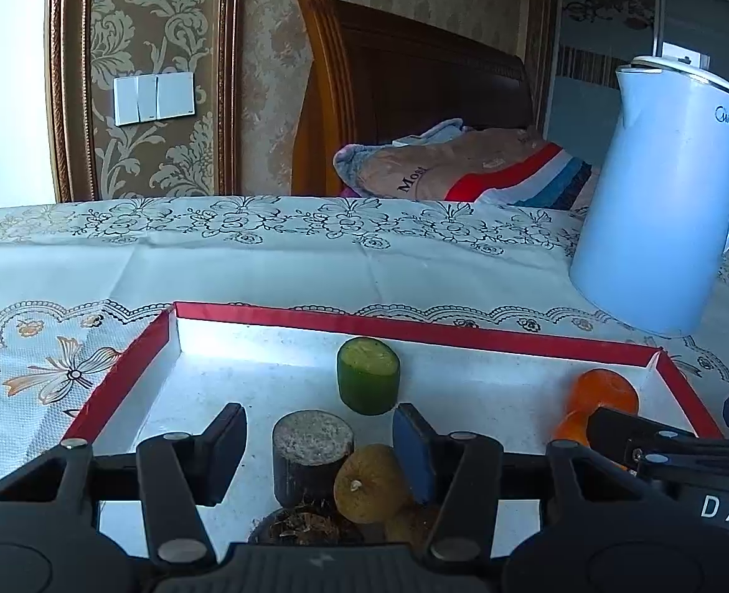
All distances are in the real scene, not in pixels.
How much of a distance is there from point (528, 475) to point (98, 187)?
0.861 metres

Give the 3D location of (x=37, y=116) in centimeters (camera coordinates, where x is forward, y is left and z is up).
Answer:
(59.7, 53.8, 30.7)

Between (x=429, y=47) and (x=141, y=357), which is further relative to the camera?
(x=429, y=47)

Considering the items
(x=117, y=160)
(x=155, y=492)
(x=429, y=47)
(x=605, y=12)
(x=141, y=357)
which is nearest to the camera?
(x=155, y=492)

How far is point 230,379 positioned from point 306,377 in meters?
0.043

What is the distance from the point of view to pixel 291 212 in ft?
1.654

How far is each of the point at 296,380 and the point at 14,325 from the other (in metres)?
0.212

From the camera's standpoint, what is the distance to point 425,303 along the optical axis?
1.170 feet

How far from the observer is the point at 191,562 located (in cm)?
5.4

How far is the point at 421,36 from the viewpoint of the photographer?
1.417 m

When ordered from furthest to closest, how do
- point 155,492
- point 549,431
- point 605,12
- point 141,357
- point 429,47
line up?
1. point 605,12
2. point 429,47
3. point 549,431
4. point 141,357
5. point 155,492

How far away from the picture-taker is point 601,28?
2.803 meters

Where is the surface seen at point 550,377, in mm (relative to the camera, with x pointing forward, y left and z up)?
(271, -116, -49)

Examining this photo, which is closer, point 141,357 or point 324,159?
point 141,357

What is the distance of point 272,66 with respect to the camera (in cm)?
103.6

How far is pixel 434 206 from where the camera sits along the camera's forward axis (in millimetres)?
571

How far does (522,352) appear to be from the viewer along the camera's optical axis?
0.875 ft

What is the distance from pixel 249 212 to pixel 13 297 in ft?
0.873

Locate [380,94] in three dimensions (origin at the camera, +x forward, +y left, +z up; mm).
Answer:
(1227, -52, 566)

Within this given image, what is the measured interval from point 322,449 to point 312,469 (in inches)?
0.40

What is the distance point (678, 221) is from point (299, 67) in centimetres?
103.5

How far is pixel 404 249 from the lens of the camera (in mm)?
440

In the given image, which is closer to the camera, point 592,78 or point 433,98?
point 433,98
